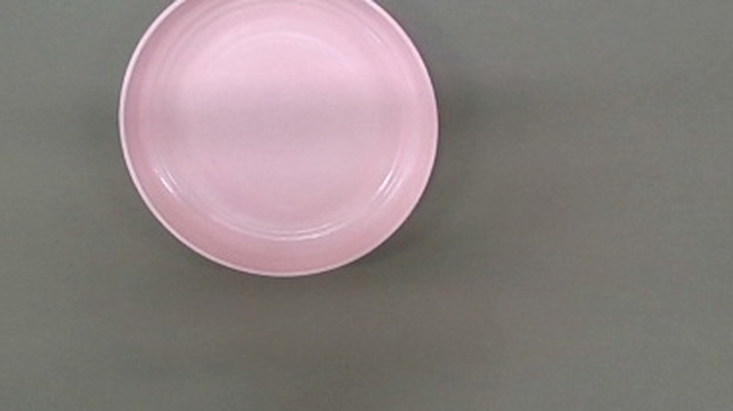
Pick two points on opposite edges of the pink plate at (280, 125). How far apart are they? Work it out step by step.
True span ≈ 19.8 cm
Edges: (119, 123), (439, 123)
Span in the image = 439 - 119 = 320 px
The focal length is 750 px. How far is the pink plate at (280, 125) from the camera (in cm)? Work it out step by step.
Depth = focal length × true span / span in the image = 750 × 19.8 / 320 = 46.4 cm
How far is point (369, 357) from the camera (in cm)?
54.9
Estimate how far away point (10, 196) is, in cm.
49.8
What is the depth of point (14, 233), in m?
0.506
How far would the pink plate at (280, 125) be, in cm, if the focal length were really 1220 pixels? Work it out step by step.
Depth = focal length × true span / span in the image = 1220 × 19.8 / 320 = 75.5 cm
